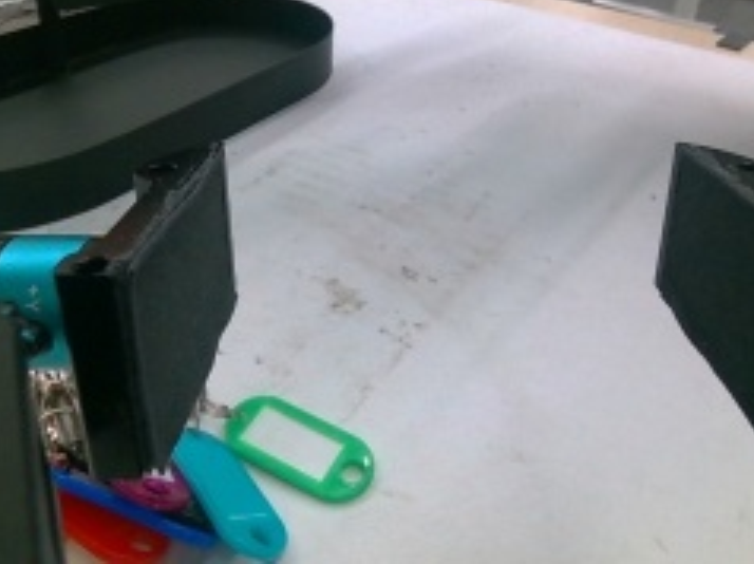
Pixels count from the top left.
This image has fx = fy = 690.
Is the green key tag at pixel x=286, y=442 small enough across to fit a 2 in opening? yes
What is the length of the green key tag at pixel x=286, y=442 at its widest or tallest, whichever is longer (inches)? 1.9
